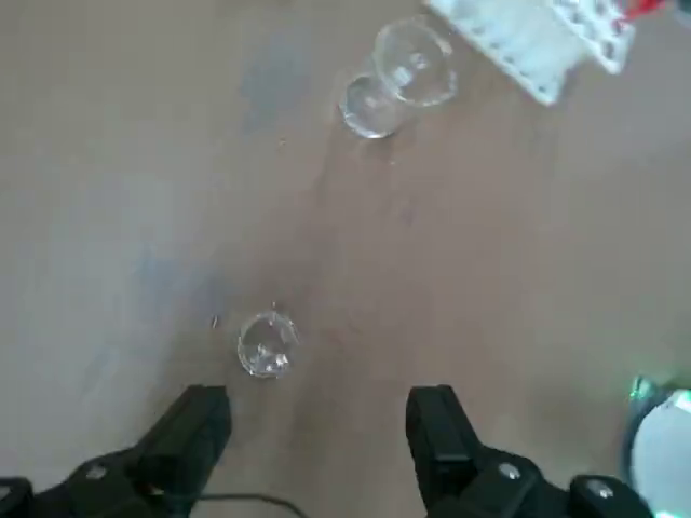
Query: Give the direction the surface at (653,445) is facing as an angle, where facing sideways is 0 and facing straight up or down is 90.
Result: about 89 degrees
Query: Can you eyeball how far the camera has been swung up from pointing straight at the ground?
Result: about 22 degrees
